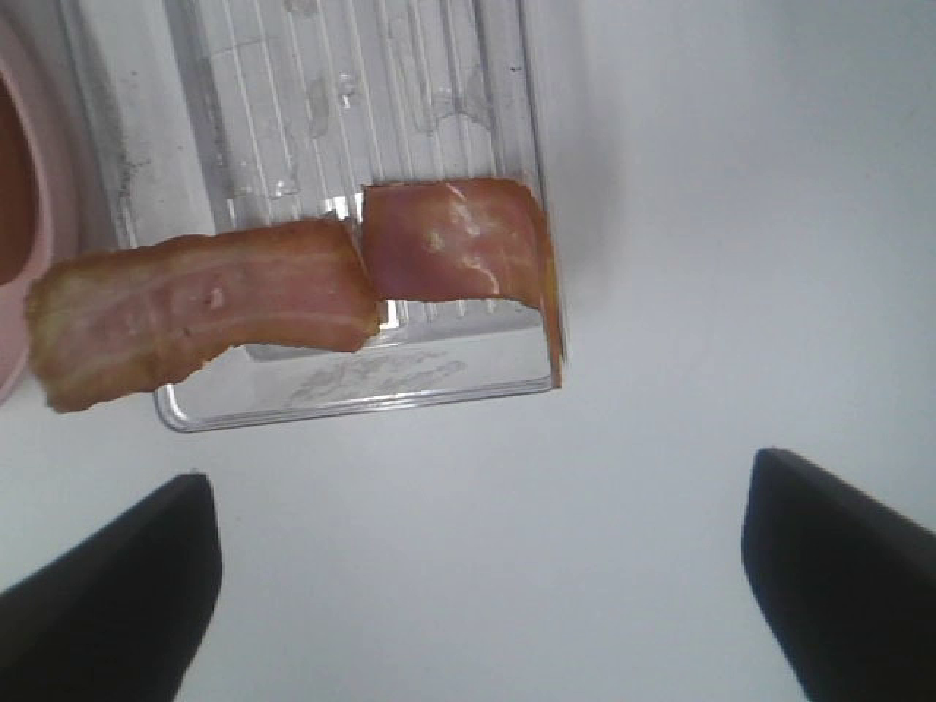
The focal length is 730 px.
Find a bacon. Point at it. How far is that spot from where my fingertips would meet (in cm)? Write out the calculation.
Where the fingertips would meet: at (469, 514), depth ≈ 12.0 cm
Bacon: at (125, 322), depth ≈ 21.8 cm
Forward = object depth - fingertip depth = 21.8 - 12.0 = 9.8 cm
Right of the fingertips ≈ -10.2 cm
Down from the fingertips ≈ -3.2 cm
Distance = √(forward² + right² + down²) = √(9.8² + (-10.2)² + (-3.2)²) = 14.5 cm
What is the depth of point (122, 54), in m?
0.262
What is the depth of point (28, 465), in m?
0.309
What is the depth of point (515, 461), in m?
0.282
